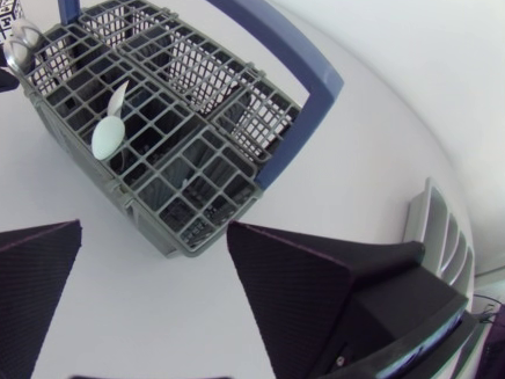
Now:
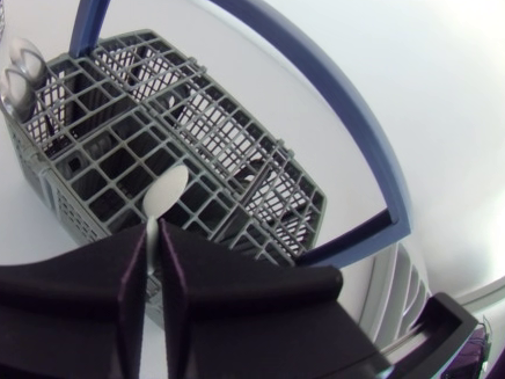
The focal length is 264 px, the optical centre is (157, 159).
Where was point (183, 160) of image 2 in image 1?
[145, 83]
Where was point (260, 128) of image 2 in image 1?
[227, 54]
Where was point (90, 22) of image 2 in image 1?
out of view
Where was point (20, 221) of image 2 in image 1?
[44, 168]
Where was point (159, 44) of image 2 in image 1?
[136, 3]
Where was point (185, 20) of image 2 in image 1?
out of view
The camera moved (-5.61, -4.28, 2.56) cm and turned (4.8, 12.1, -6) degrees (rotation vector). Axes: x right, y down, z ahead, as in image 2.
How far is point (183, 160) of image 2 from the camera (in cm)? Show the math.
Same point in image 1: (145, 83)
Lens distortion: small
With the camera's turn undone = (145, 83) rotated by (-4.8, -12.1, 6) degrees = (96, 101)
Disparity in x = 96 − 183 = -87 px
Pixels from centre = 96 − 157 = -61 px
Depth = (focal length × move right − pixels from centre × move ahead) / disparity = (264 × (-5.61) − (-61) × 2.56) / (-87) = (-1481.04 − (-156.16)) / (-87) = -1324.88 / (-87) = 15.2 cm
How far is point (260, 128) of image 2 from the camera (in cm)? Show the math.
Same point in image 1: (227, 54)
Lens distortion: too large to triangulate
Estimated depth ≈ 19.3 cm
